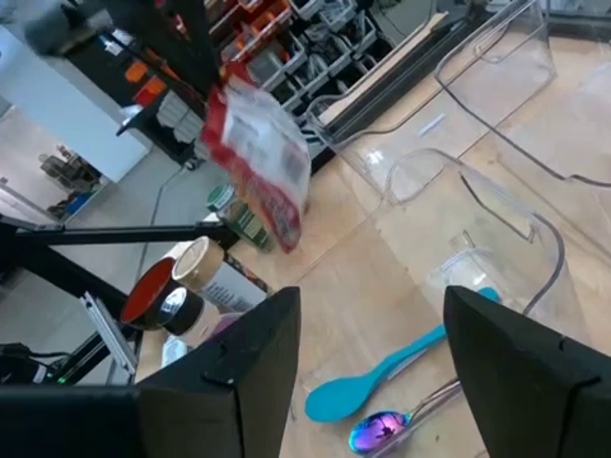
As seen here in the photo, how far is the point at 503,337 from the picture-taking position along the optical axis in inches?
2.86

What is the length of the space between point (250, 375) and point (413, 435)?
263 millimetres

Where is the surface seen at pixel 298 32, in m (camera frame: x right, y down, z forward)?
(-0.032, -1.026, 2.143)

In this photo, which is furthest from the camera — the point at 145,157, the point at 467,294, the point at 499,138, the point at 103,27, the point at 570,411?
the point at 145,157

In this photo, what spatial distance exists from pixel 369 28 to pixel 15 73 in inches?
159.91

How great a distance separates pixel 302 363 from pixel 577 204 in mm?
282

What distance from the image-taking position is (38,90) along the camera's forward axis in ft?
14.830

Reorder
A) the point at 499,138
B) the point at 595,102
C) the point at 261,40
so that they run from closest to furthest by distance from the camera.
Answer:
1. the point at 595,102
2. the point at 499,138
3. the point at 261,40

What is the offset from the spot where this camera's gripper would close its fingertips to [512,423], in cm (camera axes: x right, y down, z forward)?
(2.0, 1.6, -3.7)

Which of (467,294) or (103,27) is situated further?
(103,27)

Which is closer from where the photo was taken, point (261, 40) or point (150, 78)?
point (261, 40)

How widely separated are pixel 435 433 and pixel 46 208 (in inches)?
217.06

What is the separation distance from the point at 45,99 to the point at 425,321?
532.3cm

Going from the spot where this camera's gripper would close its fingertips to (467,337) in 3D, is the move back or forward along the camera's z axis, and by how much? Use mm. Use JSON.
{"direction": "back", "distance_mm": 20}

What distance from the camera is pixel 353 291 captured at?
421 millimetres

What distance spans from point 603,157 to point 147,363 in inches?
24.76

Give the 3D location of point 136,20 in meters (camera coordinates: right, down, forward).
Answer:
(-0.120, -0.148, 0.299)

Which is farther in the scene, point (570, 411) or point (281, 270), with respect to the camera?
point (281, 270)

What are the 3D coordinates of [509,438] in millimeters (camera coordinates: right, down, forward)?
(37, 38, 72)

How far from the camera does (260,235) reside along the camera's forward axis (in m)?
0.581

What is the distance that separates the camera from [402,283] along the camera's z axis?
382mm

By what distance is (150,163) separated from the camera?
5.210m

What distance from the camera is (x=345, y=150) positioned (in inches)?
24.95

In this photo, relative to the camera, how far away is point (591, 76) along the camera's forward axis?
0.382 metres

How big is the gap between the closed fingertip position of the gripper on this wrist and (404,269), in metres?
0.296

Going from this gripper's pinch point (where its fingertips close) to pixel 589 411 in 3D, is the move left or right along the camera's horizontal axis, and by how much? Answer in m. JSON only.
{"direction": "right", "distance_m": 0.020}

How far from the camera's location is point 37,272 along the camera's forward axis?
0.638 metres
